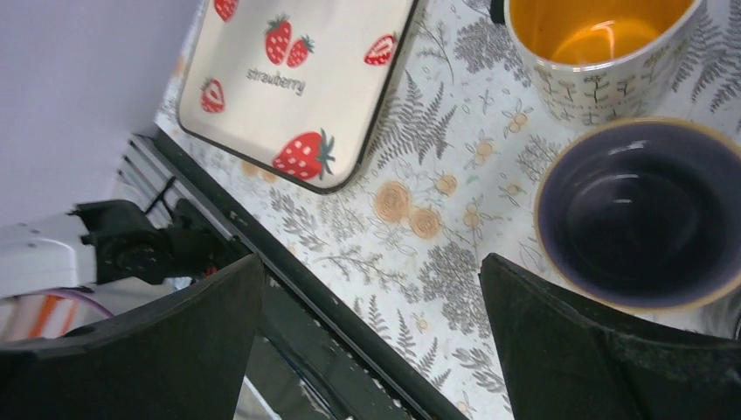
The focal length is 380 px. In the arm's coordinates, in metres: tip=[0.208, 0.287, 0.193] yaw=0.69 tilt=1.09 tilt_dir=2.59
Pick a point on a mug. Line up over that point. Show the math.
Mug: at (600, 48)
Spot straight below the gripper: (499, 259)
Gap right in the picture ≈ 0.082 m
Gap up in the picture ≈ 0.151 m
Picture right, in the arm's axes = (cos(yaw), sin(yaw)) = (cos(0.69), sin(0.69)) = (0.771, 0.637)
Picture up, in the arm's axes = (-sin(yaw), cos(yaw)) = (-0.637, 0.771)
Move = gap right × picture right + gap up × picture up = 0.082 × (0.771, 0.637) + 0.151 × (-0.637, 0.771) = (-0.033, 0.169) m
New position = tip + move = (0.208, 0.287) + (-0.033, 0.169) = (0.175, 0.456) m
Length of the move = √((-0.033)² + 0.169²) = 0.172 m
Lined up before the move (within 0.02 m)? 0.172 ≥ 0.02, so no
